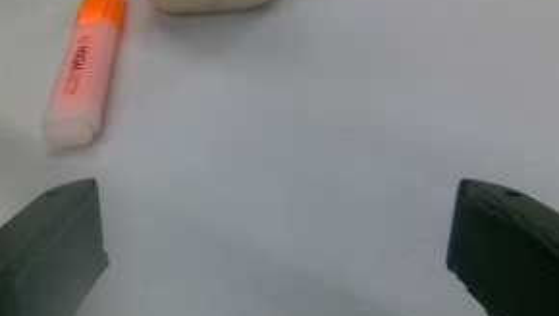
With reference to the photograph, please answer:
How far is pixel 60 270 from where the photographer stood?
7.1cm

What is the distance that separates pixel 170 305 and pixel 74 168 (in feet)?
0.26

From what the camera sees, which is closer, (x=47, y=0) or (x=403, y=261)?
(x=403, y=261)

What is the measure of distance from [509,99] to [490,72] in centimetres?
1.7

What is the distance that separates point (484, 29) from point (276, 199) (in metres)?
0.14

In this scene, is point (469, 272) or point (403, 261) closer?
point (469, 272)

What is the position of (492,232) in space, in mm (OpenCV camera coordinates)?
(39, 14, 81)

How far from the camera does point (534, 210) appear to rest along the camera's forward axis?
78 millimetres

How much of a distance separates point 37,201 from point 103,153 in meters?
0.10

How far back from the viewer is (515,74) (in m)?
0.20

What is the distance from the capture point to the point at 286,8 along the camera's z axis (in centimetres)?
23.5

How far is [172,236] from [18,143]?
0.10 metres

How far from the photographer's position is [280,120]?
0.608 ft

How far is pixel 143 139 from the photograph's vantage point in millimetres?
182

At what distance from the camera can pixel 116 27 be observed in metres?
0.22

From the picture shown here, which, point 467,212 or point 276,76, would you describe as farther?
point 276,76

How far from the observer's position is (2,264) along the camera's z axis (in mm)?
58

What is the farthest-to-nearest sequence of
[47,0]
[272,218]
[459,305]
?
1. [47,0]
2. [272,218]
3. [459,305]

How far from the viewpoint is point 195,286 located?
0.14m

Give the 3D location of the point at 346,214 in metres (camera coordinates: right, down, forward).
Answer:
(0.024, 0.021, 0.155)

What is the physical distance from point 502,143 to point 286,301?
10.5 centimetres

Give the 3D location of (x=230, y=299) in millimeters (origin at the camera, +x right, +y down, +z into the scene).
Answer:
(-17, 47, 138)

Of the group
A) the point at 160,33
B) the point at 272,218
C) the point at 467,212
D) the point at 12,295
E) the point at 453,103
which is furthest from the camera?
the point at 160,33
